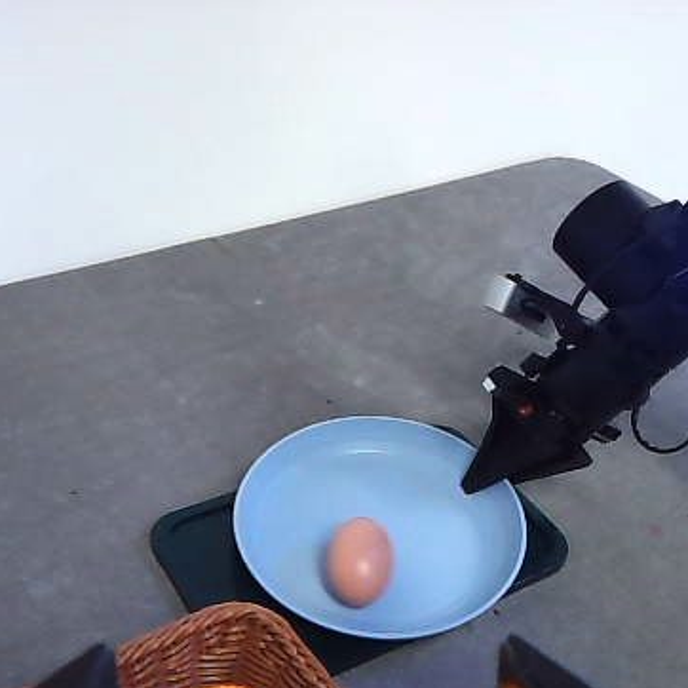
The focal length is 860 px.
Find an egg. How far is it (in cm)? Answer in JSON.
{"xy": [358, 552], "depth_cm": 58.4}
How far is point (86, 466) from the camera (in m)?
0.656
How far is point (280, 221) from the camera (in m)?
0.975
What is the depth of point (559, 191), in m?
1.112
